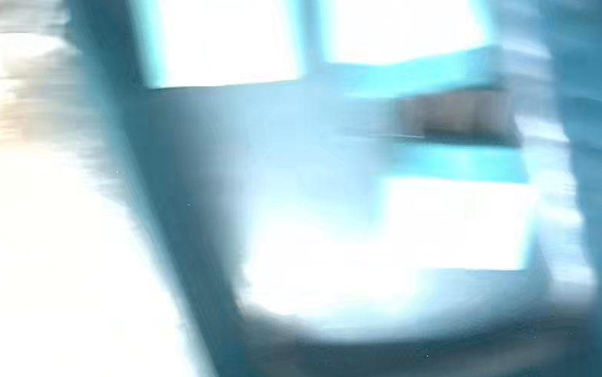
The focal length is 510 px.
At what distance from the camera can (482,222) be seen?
223mm

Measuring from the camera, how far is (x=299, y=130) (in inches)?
8.30

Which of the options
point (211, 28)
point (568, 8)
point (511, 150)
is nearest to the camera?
point (211, 28)

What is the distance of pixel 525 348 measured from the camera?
247 millimetres

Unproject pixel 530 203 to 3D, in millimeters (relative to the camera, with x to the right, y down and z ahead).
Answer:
(89, 4, 227)

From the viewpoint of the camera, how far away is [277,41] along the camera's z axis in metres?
0.194

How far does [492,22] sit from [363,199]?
0.080 m

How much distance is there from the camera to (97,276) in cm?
23.0

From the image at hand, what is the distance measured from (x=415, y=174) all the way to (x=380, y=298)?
0.176ft

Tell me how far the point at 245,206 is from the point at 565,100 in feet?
0.418

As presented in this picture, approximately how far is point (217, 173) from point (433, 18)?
100mm

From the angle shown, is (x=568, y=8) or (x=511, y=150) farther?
(x=511, y=150)

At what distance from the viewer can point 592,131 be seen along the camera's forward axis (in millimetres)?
207

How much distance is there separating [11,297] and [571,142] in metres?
0.248

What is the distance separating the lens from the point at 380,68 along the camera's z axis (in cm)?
18.3

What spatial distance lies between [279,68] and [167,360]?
0.140m

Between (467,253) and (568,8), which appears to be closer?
(568,8)

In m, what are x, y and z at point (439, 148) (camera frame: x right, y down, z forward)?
(0.053, -0.016, 0.216)

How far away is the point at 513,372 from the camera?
9.76 inches

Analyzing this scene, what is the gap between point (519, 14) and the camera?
0.659ft

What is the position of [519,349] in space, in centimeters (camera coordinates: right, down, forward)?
(9.0, 6.1, 24.7)

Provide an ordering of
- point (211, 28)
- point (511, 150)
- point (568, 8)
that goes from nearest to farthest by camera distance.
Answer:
point (211, 28) → point (568, 8) → point (511, 150)

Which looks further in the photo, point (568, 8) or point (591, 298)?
point (591, 298)
